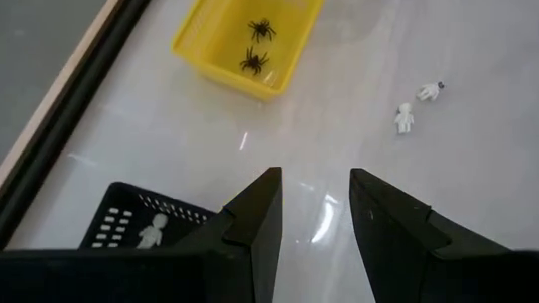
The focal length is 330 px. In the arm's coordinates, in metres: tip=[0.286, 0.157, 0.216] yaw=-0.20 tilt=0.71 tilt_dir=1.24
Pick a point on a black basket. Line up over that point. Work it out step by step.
Black basket: pixel (124, 225)
Where the gripper would land: (274, 223)
Gap right in the picture ≈ -0.132 m
Gap up in the picture ≈ -0.004 m
Picture right, in the arm's axes = (cos(yaw), sin(yaw)) = (cos(-0.20), sin(-0.20)) = (0.980, -0.199)
Picture up, in the arm's axes = (-sin(yaw), cos(yaw)) = (0.199, 0.980)
Move = gap right × picture right + gap up × picture up = -0.132 × (0.980, -0.199) + (-0.004) × (0.199, 0.980) = (-0.130, 0.022) m
Goal = tip + move = (0.286, 0.157) + (-0.130, 0.022) = (0.156, 0.179) m
Length of the move = √((-0.130)² + 0.022²) = 0.132 m
Lined up already (within 0.02 m)? 0.132 ≥ 0.02, so no
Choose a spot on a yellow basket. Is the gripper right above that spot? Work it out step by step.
Yellow basket: pixel (207, 14)
Where the gripper would land: (274, 223)
Gap right in the picture ≈ -0.075 m
Gap up in the picture ≈ 0.203 m
Picture right, in the arm's axes = (cos(yaw), sin(yaw)) = (cos(-0.20), sin(-0.20)) = (0.980, -0.199)
Picture up, in the arm's axes = (-sin(yaw), cos(yaw)) = (0.199, 0.980)
Move = gap right × picture right + gap up × picture up = -0.075 × (0.980, -0.199) + 0.203 × (0.199, 0.980) = (-0.033, 0.214) m
Goal = tip + move = (0.286, 0.157) + (-0.033, 0.214) = (0.253, 0.371) m
Length of the move = √((-0.033)² + 0.214²) = 0.217 m
Lined up (within 0.02 m)? 0.217 ≥ 0.02, so no
